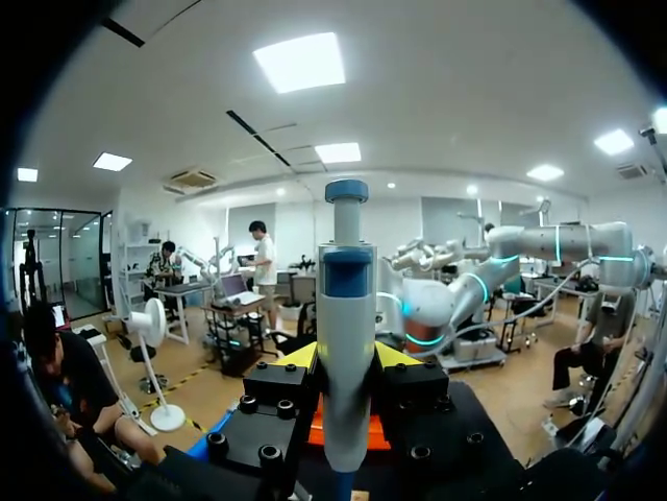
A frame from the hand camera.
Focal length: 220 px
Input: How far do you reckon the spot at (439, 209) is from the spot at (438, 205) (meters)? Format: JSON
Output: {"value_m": 0.11}
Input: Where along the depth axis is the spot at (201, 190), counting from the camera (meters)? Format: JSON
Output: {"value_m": 3.91}
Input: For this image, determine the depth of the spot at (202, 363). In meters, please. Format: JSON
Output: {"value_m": 1.95}
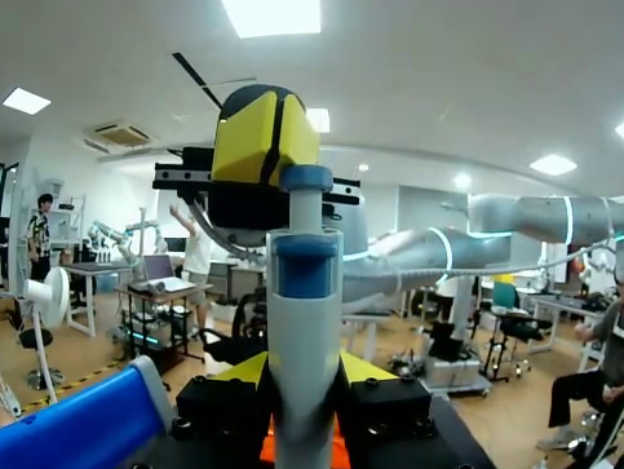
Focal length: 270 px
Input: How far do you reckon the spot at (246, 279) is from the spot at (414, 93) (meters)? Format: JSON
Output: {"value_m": 3.27}
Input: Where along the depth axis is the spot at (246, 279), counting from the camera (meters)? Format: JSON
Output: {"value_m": 3.93}
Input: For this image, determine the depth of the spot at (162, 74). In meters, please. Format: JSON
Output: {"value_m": 1.93}
